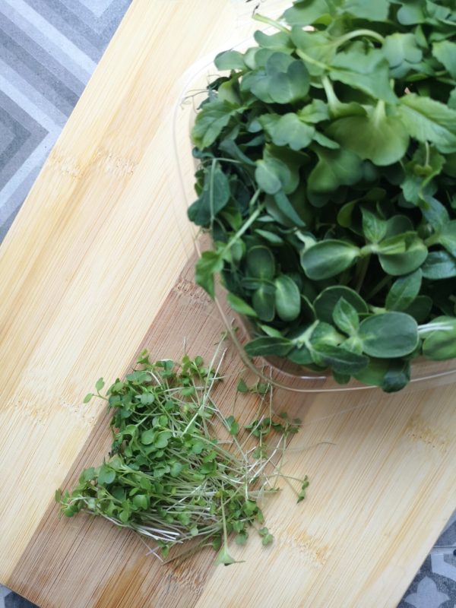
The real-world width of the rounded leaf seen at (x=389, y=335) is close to 2cm.
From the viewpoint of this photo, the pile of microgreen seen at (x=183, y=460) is 46cm away.
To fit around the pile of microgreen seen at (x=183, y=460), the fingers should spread 10cm.
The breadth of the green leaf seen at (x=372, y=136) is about 3cm.
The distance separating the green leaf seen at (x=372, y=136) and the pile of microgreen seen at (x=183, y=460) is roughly 20cm.
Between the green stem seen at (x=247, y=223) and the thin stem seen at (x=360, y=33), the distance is 8cm.
